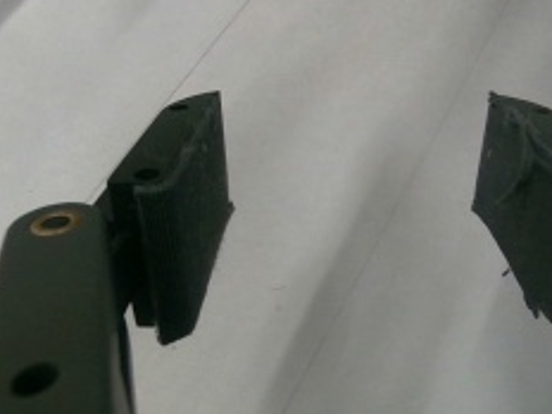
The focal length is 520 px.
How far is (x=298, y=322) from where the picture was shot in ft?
0.484

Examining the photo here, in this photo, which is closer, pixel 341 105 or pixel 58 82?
pixel 341 105

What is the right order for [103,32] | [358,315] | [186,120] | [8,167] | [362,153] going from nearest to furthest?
[186,120] < [358,315] < [362,153] < [8,167] < [103,32]

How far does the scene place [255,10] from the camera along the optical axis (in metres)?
0.202

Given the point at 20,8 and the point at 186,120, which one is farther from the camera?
the point at 20,8

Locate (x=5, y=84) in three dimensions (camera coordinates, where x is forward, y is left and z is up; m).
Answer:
(0.209, 0.106, 0.048)

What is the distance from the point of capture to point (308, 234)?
0.158 metres

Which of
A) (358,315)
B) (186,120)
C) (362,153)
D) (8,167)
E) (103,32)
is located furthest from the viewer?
(103,32)

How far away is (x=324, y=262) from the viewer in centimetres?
15.3

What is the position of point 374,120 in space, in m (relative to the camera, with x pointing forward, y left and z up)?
(0.171, -0.033, 0.029)

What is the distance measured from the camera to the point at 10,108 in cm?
20.3

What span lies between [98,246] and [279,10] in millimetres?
152

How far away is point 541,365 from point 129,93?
16.2 centimetres

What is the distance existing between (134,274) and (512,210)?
71 mm

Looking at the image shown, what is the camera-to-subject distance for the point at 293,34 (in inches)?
7.60

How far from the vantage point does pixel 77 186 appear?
7.16 inches

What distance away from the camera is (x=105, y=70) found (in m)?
0.203

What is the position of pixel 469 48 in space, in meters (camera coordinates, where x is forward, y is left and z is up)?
(0.176, -0.069, 0.056)

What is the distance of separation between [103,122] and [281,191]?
74 mm

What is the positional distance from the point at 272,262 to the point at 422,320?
4.6cm

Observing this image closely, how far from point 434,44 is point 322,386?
0.122 meters

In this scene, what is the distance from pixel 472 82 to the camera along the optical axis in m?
0.170
